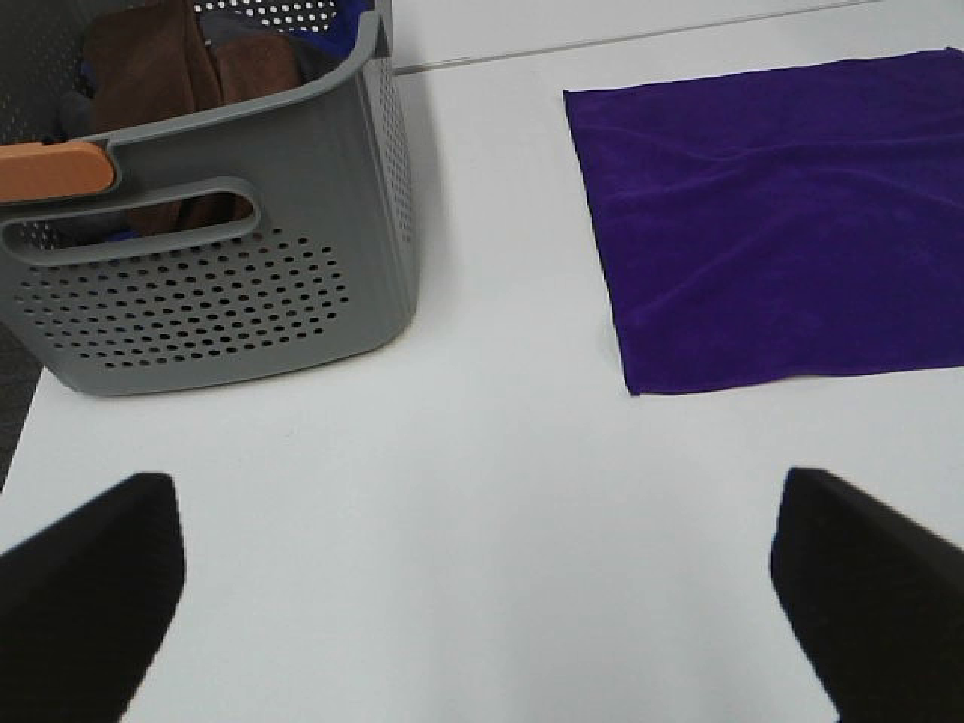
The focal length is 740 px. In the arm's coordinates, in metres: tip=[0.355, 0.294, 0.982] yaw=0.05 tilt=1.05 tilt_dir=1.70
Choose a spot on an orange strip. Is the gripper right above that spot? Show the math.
Orange strip: pixel (53, 169)
Where the gripper would land: below the image
Offset right in the image ≈ -0.193 m
Offset up in the image ≈ 0.207 m
Image right, in the arm's axes = (cos(yaw), sin(yaw)) = (cos(0.05), sin(0.05)) = (0.999, 0.050)
Image up, in the arm's axes = (-sin(yaw), cos(yaw)) = (-0.050, 0.999)
Move = offset right × image right + offset up × image up = -0.193 × (0.999, 0.050) + 0.207 × (-0.050, 0.999) = (-0.203, 0.197) m
New position = tip + move = (0.355, 0.294) + (-0.203, 0.197) = (0.152, 0.491) m
Distance to move = √((-0.203)² + 0.197²) = 0.283 m
Lined up (within 0.02 m)? 0.283 ≥ 0.02, so no
